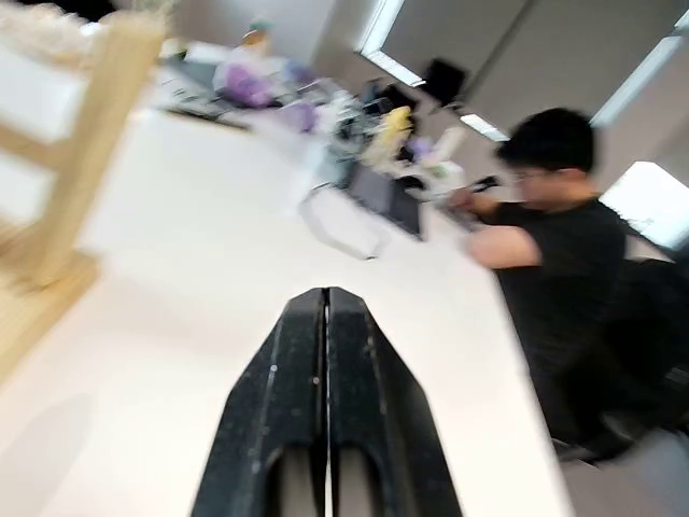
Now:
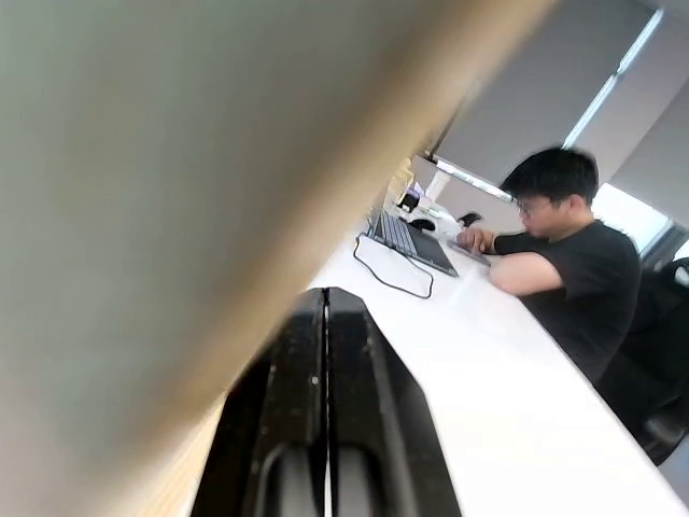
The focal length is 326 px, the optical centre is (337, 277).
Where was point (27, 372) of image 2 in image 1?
out of view
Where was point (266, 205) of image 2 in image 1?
out of view
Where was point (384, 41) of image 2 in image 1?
out of view
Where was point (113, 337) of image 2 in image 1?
out of view
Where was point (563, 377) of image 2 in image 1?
[495, 357]
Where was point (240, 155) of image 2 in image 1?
out of view
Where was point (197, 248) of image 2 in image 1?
out of view
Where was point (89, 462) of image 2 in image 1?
out of view
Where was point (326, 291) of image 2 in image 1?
on the gripper
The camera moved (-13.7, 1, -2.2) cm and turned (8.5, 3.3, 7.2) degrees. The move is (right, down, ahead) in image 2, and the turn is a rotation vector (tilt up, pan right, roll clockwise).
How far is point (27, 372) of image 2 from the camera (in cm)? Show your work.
In image 1: out of view, so can't triangulate
Depth by eye ≈ 6.8 cm
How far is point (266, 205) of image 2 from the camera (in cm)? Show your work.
In image 1: out of view, so can't triangulate
Depth by eye ≈ 6.1 cm
